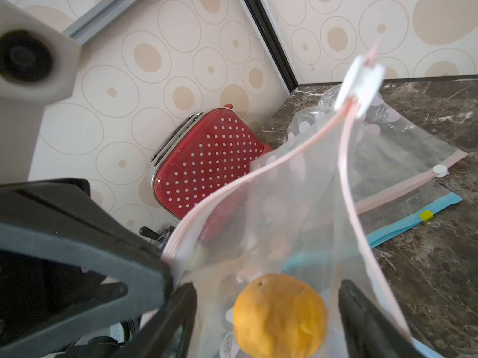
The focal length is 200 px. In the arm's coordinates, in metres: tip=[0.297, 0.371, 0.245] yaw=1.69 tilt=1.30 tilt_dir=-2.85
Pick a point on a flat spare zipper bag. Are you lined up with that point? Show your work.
Flat spare zipper bag: pixel (400, 213)
Where the gripper would land if lowered straight down: (372, 353)
Error right in the image ≈ 0.091 m
Error up in the image ≈ 0.146 m
Image right, in the arm's axes = (cos(yaw), sin(yaw)) = (cos(1.69), sin(1.69)) = (-0.119, 0.993)
Image up, in the arm's axes = (-sin(yaw), cos(yaw)) = (-0.993, -0.119)
Move = error right × image right + error up × image up = 0.091 × (-0.119, 0.993) + 0.146 × (-0.993, -0.119) = (-0.156, 0.073) m
Target = tip + move = (0.297, 0.371) + (-0.156, 0.073) = (0.141, 0.444) m
Distance to move = √((-0.156)² + 0.073²) = 0.172 m
Lined up (within 0.02 m)? 0.172 ≥ 0.02, so no
